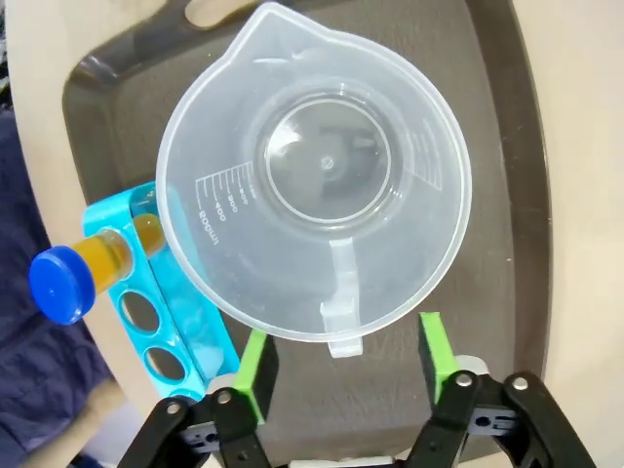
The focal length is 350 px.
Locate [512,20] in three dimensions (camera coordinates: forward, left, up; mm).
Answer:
(146, -109, 121)

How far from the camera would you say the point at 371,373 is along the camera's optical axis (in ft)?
0.834

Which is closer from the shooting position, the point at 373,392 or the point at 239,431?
the point at 239,431

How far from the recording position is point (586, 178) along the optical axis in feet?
0.648

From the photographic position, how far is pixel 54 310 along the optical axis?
12.5cm

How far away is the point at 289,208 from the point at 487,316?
0.160m

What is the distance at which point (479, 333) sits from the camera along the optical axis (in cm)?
23.6

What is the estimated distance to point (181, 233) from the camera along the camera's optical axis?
108 mm

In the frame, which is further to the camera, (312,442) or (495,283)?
(312,442)

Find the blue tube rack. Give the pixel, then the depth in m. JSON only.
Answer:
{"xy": [167, 322], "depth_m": 0.186}

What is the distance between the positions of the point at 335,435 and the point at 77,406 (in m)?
0.308

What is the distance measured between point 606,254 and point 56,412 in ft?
1.826

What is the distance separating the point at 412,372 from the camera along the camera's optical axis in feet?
0.825

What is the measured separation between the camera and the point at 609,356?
0.790 ft

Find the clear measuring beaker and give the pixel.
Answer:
(322, 166)

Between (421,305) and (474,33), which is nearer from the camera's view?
(474,33)

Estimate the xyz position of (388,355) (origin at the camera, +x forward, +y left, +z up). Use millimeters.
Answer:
(247, -55, -85)

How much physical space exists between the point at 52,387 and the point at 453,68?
461mm

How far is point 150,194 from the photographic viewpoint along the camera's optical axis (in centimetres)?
19.1
